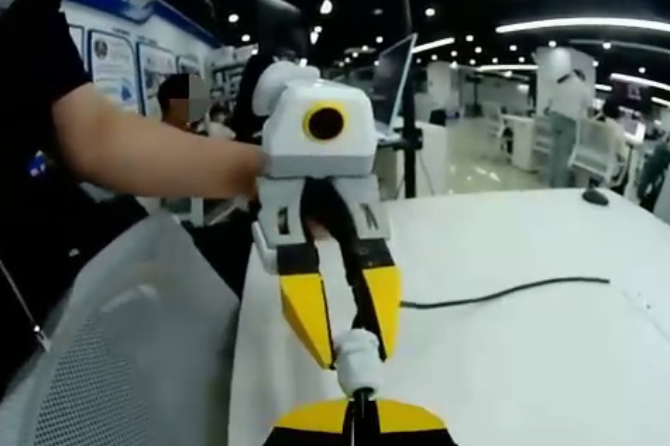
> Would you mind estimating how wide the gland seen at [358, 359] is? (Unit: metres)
0.020
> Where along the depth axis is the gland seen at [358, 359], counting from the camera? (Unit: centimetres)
12.3
